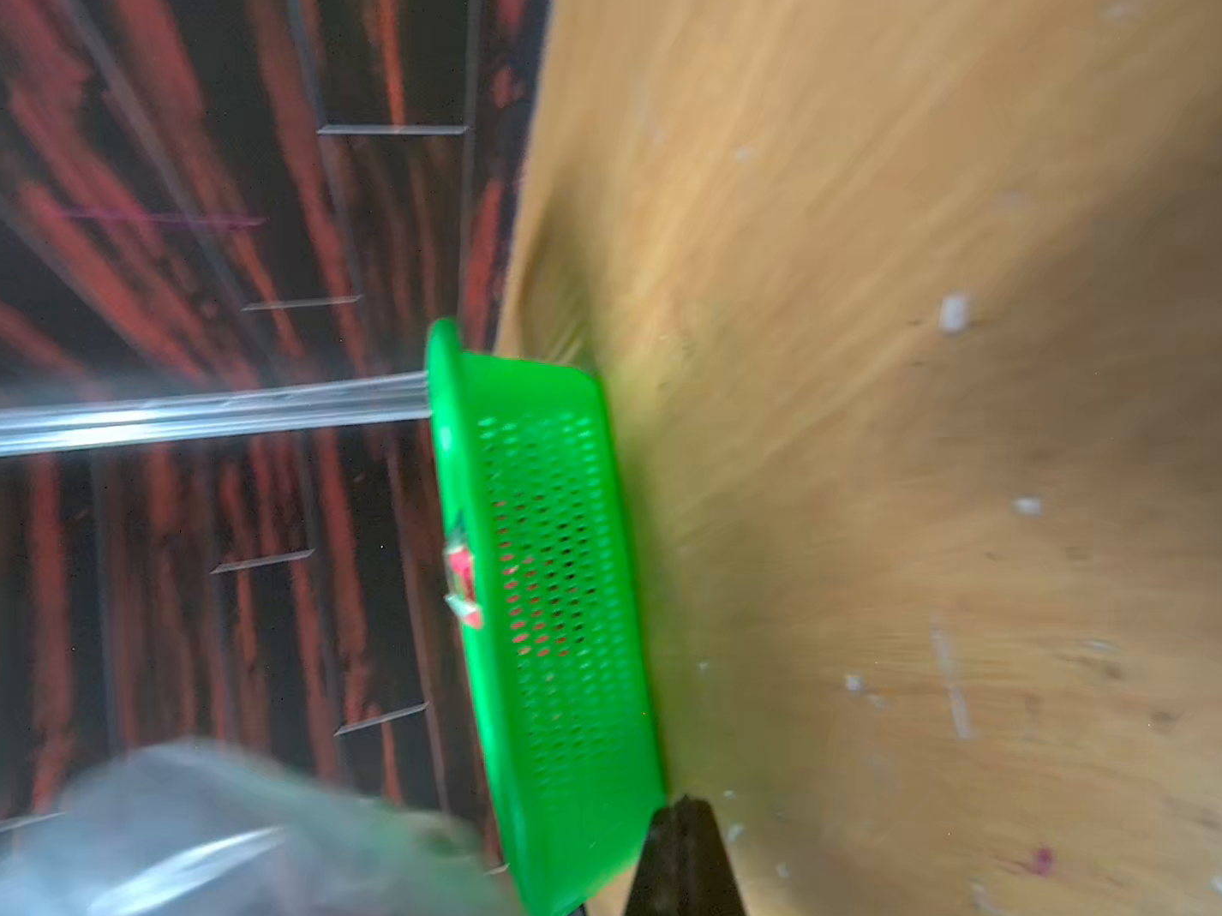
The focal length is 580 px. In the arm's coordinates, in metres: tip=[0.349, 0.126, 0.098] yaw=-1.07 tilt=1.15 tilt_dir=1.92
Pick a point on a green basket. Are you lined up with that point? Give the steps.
Green basket: at (562, 621)
Where the gripper would land if lowered vertically: (1035, 694)
Gap right in the picture ≈ -0.234 m
Gap up in the picture ≈ -0.090 m (measured in the arm's xy plane; from this camera angle, the point appears above the landing spot)
Picture right, in the arm's axes = (cos(yaw), sin(yaw)) = (cos(-1.07), sin(-1.07)) = (0.480, -0.877)
Picture up, in the arm's axes = (-sin(yaw), cos(yaw)) = (0.877, 0.480)
Move = gap right · picture right + gap up · picture up = -0.234 · (0.480, -0.877) + (-0.090) · (0.877, 0.480) = (-0.191, 0.162) m
Target = tip + move = (0.349, 0.126) + (-0.191, 0.162) = (0.158, 0.288) m
Distance to move = √((-0.191)² + 0.162²) = 0.250 m
Lined up (within 0.02 m)? 0.250 ≥ 0.02, so no
